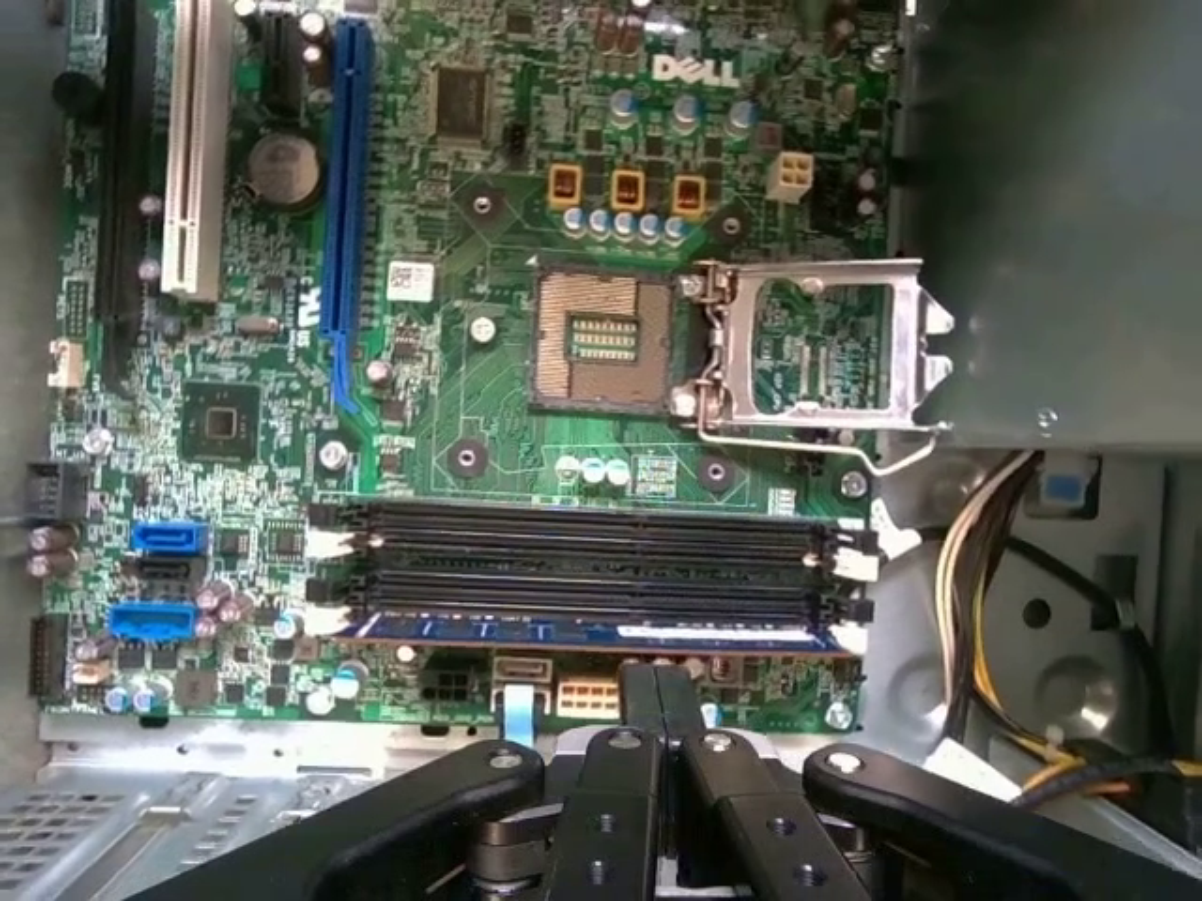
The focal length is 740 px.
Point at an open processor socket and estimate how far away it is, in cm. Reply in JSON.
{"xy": [601, 338], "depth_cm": 22.1}
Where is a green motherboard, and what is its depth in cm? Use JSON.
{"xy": [472, 432], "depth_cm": 22.0}
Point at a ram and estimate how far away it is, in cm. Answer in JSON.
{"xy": [601, 633], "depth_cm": 20.5}
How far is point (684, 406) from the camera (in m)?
0.223
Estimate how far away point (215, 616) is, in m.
0.213
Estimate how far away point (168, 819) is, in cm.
19.7
